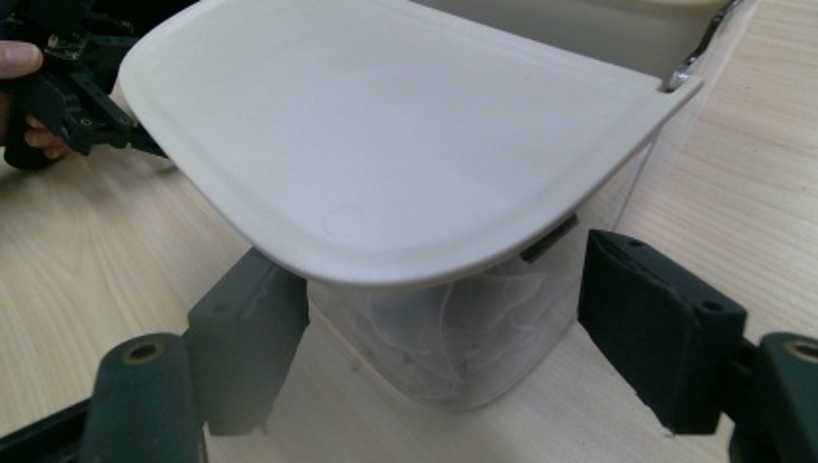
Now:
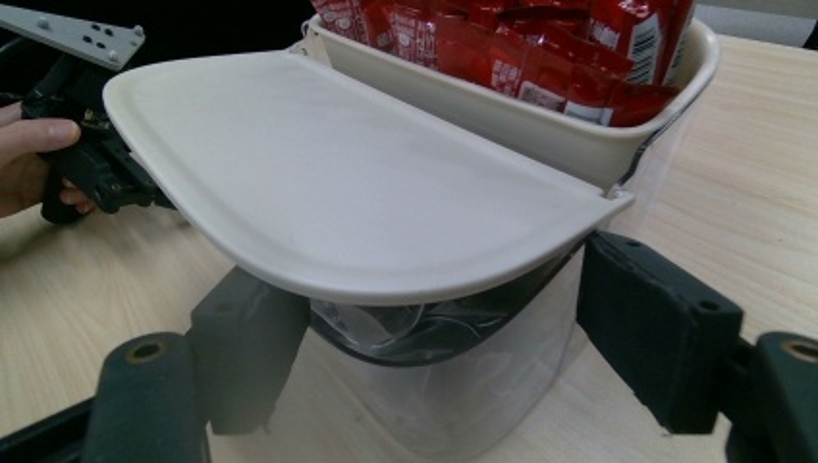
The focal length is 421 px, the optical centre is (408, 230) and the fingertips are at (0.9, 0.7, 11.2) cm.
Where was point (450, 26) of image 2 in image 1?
out of view
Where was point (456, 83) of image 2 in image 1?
out of view
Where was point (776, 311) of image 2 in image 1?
[801, 259]
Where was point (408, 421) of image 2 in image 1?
[417, 359]
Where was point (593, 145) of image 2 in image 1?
[655, 22]
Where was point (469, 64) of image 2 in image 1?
out of view
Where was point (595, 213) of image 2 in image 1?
[652, 116]
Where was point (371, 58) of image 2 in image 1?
out of view
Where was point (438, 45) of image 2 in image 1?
out of view
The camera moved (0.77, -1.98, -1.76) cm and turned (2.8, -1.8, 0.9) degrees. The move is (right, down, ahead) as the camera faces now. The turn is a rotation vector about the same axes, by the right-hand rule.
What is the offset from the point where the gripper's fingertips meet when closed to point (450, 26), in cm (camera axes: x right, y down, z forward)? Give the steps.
Same point in image 1: out of view, so can't triangulate
Estimated depth ≈ 13.1 cm
Right of the camera = (x - centre x) · depth / focal length = (450 - 408) · 13.1 / 421 = 1.3 cm
Down from the camera = (y - centre y) · depth / focal length = (26 - 230) · 13.1 / 421 = -6.3 cm
Offset = (right, down, depth) - fingertips = (1.3, -6.3, 13.1) - (0.9, 0.7, 11.2) = (0.4, -7.0, 1.9) cm
Between the fingers? no
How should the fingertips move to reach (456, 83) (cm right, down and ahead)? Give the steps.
Same point in image 1: out of view, so can't triangulate
Estimated depth ≈ 13.4 cm
Right of the camera = (x - centre x) · depth / focal length = (456 - 408) · 13.4 / 421 = 1.5 cm
Down from the camera = (y - centre y) · depth / focal length = (83 - 230) · 13.4 / 421 = -4.7 cm
Offset = (right, down, depth) - fingertips = (1.5, -4.7, 13.4) - (0.9, 0.7, 11.2) = (0.6, -5.4, 2.2) cm
Between the fingers? no
